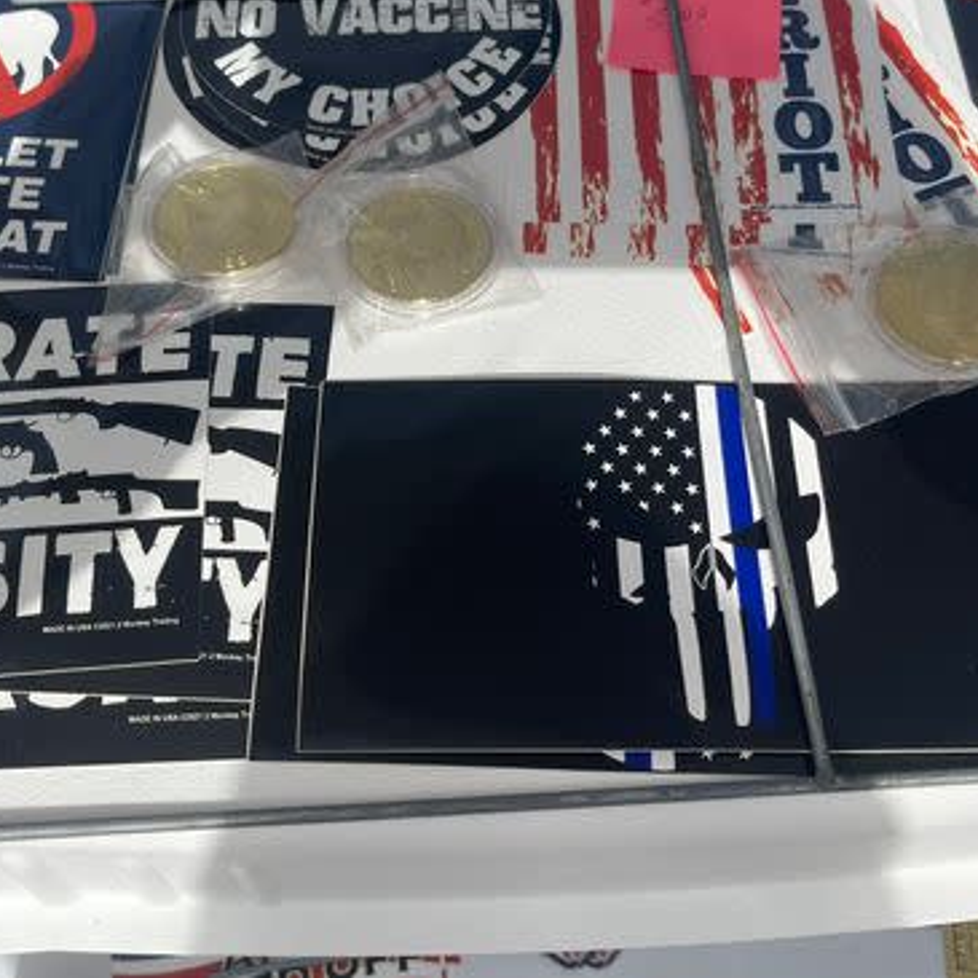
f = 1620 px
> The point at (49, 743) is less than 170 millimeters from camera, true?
no
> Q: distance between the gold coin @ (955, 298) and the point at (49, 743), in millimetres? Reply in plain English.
approx 229 millimeters
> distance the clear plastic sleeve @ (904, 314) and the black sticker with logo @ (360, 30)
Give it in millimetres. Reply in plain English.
They're about 160 millimeters apart.
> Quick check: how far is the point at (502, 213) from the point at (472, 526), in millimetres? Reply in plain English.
It's about 84 millimeters.
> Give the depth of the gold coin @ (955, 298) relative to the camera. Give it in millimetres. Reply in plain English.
That's 387 millimeters.
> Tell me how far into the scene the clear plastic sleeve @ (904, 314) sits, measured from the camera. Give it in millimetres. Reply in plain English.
It's 384 millimeters away.
